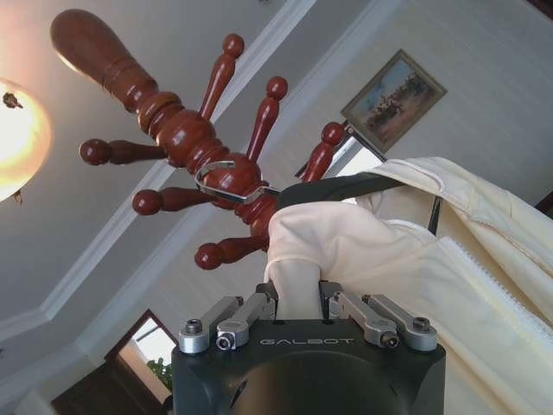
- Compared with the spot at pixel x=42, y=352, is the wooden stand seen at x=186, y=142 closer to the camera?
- Yes.
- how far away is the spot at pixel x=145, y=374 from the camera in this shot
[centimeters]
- 419.9 centimeters.
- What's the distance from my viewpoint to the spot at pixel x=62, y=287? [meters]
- 3.011 meters.
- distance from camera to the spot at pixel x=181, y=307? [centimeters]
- 395.8 centimeters.
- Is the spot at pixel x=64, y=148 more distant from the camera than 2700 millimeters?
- No.
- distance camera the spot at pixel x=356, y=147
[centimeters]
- 337.4 centimeters.
